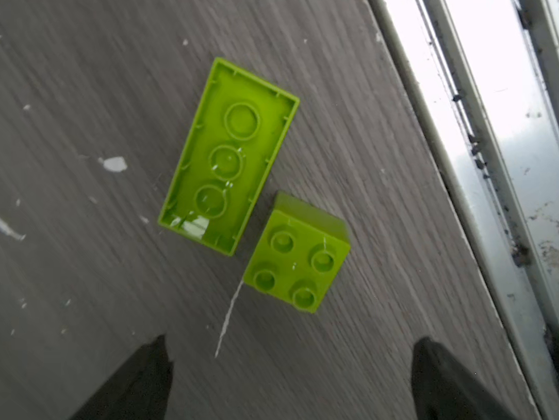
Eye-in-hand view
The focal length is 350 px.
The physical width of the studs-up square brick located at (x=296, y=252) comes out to 0.03 m.
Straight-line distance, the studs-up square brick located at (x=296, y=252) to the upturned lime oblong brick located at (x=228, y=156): 0.04 m.
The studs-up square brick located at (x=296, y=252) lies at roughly 0.13 m from the camera.
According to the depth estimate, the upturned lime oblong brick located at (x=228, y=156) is 0.13 m from the camera.
